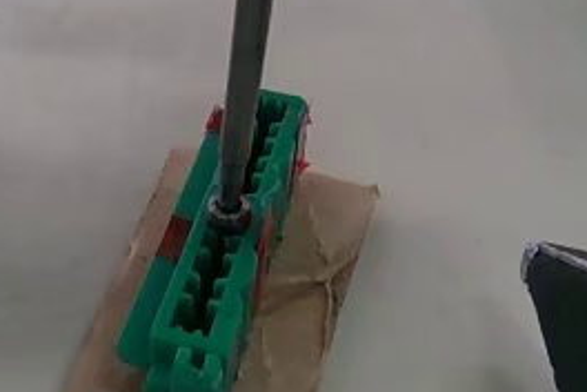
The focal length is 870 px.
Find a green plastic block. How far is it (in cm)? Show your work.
Location: (192, 315)
Edge pixels: (158, 249), (262, 282)
Apparent size = sqrt((262 - 158)**2 + (282 - 249)**2) = 109 px
Physical size ~ 1.2 cm
Distance = focal length * physical size / apparent size = 870 * 1.2 / 109 = 9.6 cm
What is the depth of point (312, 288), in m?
0.11
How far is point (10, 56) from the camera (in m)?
0.15
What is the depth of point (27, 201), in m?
0.12
